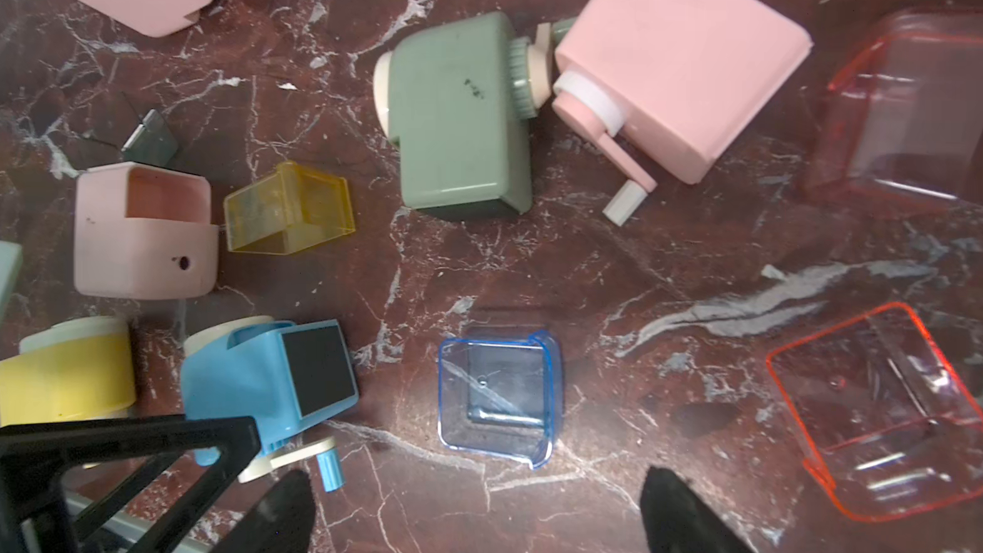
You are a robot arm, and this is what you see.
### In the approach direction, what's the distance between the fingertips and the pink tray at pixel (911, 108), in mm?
81 millimetres

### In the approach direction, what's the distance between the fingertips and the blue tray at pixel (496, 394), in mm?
110 millimetres

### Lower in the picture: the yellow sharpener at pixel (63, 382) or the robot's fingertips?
the robot's fingertips

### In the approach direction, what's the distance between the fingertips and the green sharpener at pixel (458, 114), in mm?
124 millimetres

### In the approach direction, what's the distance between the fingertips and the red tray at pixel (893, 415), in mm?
66 millimetres

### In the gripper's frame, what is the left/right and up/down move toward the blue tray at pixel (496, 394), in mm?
10 millimetres right / 80 millimetres down

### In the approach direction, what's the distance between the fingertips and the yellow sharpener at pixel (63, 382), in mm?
150 millimetres

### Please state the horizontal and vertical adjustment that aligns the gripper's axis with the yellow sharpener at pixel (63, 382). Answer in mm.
278 millimetres left / 112 millimetres down

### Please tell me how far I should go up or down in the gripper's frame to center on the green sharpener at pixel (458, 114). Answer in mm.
55 millimetres up

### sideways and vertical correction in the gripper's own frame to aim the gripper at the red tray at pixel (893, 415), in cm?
17.1 centimetres right / 4.7 centimetres down

